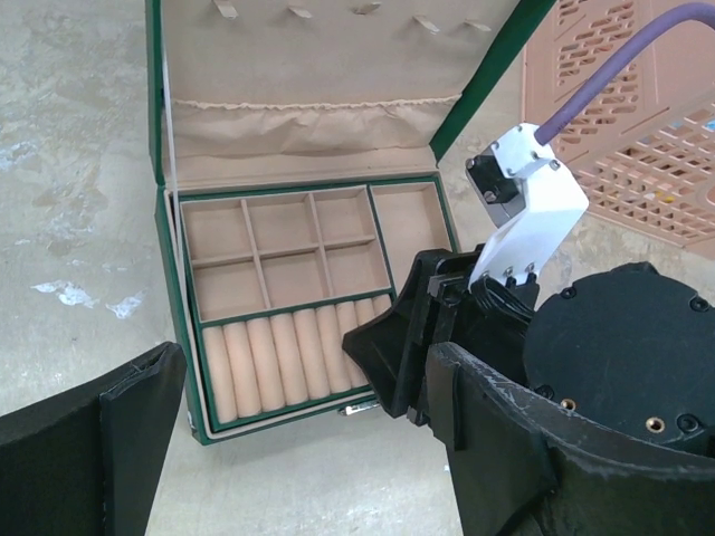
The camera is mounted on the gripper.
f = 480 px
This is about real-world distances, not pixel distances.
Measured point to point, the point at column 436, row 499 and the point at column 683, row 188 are 38.6 cm apart.
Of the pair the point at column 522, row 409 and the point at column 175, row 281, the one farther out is the point at column 175, row 281.
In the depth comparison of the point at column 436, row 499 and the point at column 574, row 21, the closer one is the point at column 436, row 499.
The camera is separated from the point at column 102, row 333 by 33.0 cm.
